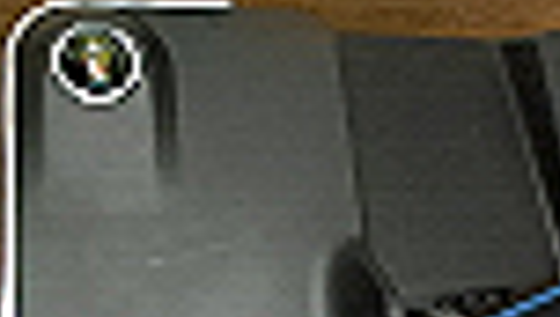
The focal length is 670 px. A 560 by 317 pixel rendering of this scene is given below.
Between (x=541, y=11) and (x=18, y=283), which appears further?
(x=541, y=11)

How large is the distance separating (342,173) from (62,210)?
0.182 meters

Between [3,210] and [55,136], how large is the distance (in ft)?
0.191

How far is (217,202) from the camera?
17.79 inches

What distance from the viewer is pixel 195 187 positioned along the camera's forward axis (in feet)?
1.487

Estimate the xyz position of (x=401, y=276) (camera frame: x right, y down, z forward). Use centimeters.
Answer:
(9.0, 8.7, 48.3)

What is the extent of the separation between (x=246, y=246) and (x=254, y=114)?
9.6 centimetres

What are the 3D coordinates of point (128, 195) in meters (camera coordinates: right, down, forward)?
(-0.094, 0.024, 0.443)

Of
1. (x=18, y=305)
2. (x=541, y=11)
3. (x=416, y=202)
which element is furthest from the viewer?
(x=541, y=11)

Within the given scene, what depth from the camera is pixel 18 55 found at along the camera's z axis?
1.503ft

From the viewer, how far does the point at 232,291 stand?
1.420 feet

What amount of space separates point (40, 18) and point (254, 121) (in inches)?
5.88

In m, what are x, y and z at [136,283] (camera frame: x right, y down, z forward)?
(-0.087, 0.078, 0.426)

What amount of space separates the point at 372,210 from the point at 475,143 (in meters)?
0.123

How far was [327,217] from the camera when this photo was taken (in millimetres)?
460

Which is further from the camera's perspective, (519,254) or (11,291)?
(519,254)

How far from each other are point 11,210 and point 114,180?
0.060 meters

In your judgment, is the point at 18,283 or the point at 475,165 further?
the point at 475,165

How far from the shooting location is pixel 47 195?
433 millimetres

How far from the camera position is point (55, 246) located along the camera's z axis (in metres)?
0.424

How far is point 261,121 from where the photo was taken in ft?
1.572

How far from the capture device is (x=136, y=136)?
1.498ft

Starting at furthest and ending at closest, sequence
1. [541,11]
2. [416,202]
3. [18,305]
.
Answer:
[541,11]
[416,202]
[18,305]
